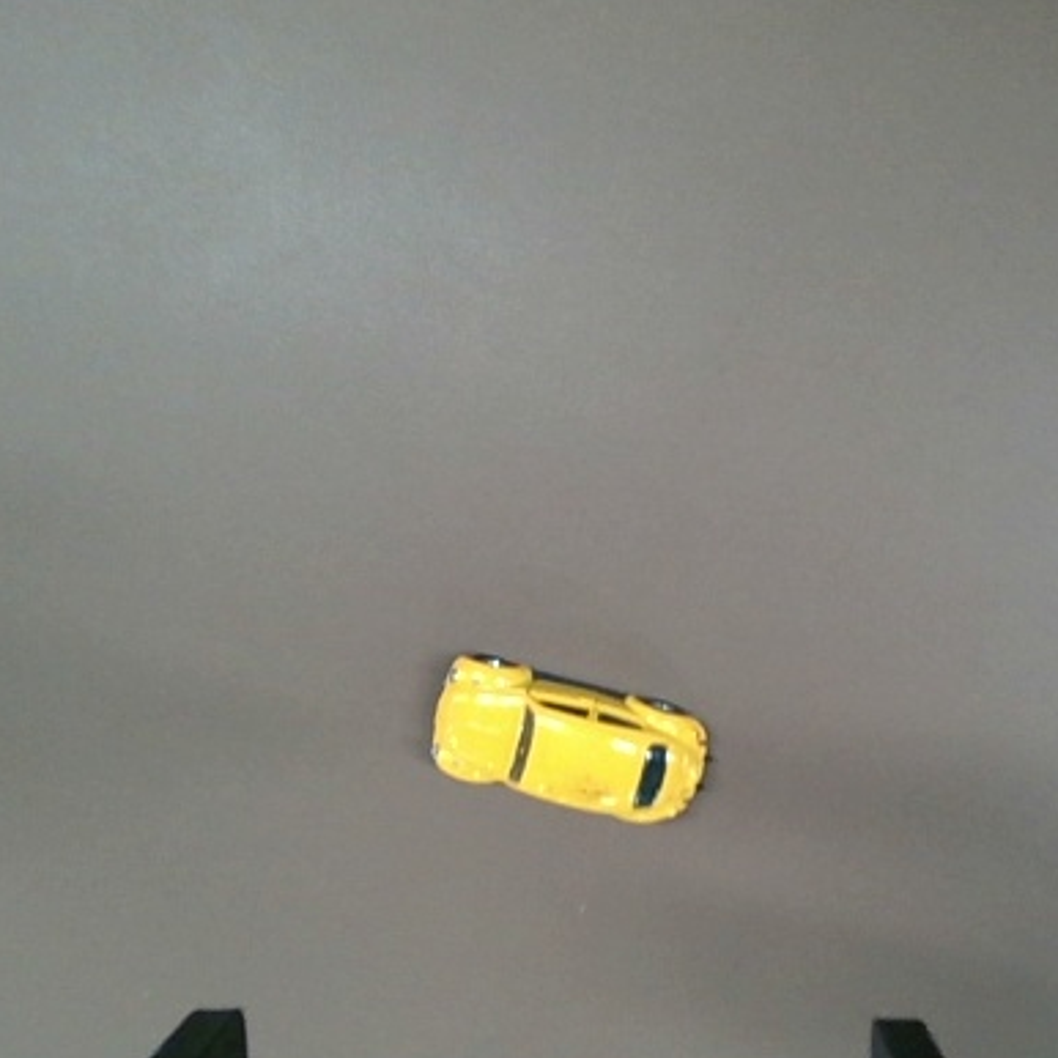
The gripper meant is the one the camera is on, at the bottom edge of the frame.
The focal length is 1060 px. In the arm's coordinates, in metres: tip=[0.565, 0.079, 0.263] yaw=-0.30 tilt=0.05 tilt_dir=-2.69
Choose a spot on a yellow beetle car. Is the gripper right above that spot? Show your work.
Yellow beetle car: pixel (571, 744)
Spot straight below the gripper: (624, 719)
Error right in the image ≈ -0.019 m
Error up in the image ≈ -0.008 m
Image right, in the arm's axes = (cos(yaw), sin(yaw)) = (cos(-0.30), sin(-0.30)) = (0.955, -0.296)
Image up, in the arm's axes = (-sin(yaw), cos(yaw)) = (0.296, 0.955)
Move = error right · image right + error up · image up = -0.019 · (0.955, -0.296) + (-0.008) · (0.296, 0.955) = (-0.021, -0.002) m
Goal = tip + move = (0.565, 0.079) + (-0.021, -0.002) = (0.544, 0.077) m
Distance to move = √((-0.021)² + (-0.002)²) = 0.021 m
Lined up (within 0.02 m)? 0.021 ≥ 0.02, so no
